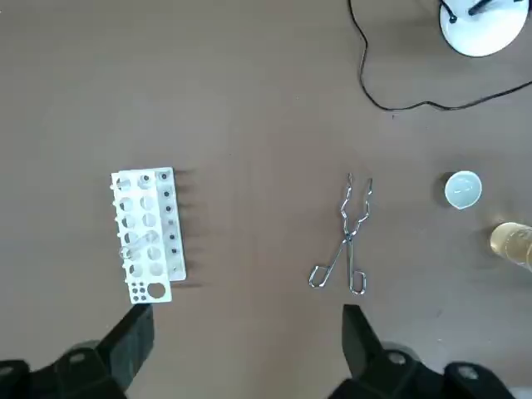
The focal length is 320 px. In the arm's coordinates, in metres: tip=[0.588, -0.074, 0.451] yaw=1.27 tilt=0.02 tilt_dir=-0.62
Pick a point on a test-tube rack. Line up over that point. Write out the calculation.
Test-tube rack: pixel (146, 236)
Where the gripper would land: (268, 195)
Gap right in the image ≈ -0.197 m
Gap up in the image ≈ -0.055 m
Image right, in the arm's axes = (cos(yaw), sin(yaw)) = (cos(1.27), sin(1.27)) = (0.296, 0.955)
Image up, in the arm's axes = (-sin(yaw), cos(yaw)) = (-0.955, 0.296)
Move = gap right · image right + gap up · image up = -0.197 · (0.296, 0.955) + (-0.055) · (-0.955, 0.296) = (-0.006, -0.204) m
Target = tip + move = (0.588, -0.074) + (-0.006, -0.204) = (0.582, -0.278) m
Distance to move = √((-0.006)² + (-0.204)²) = 0.204 m
Lined up before moving (within 0.02 m)? 0.204 ≥ 0.02, so no
